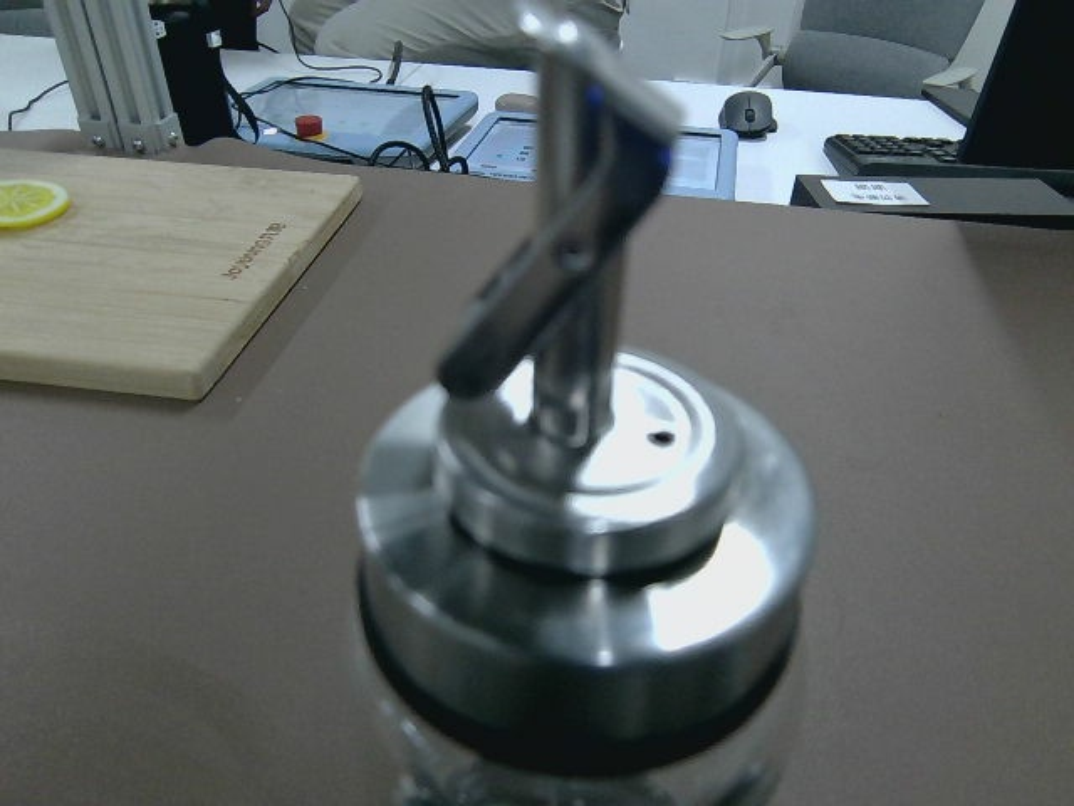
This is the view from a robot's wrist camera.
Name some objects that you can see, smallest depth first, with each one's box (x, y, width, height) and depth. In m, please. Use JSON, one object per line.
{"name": "wooden cutting board", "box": [0, 149, 361, 251], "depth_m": 0.416}
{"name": "lemon slice", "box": [0, 180, 70, 48], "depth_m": 0.470}
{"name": "black monitor", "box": [958, 0, 116, 170], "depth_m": 0.532}
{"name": "red emergency stop button", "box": [295, 114, 29, 25], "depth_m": 0.829}
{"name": "black keyboard", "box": [824, 134, 250, 61], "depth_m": 0.861}
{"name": "black computer mouse", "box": [718, 91, 59, 48], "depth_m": 0.974}
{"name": "gray office chair", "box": [722, 0, 261, 97], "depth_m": 1.893}

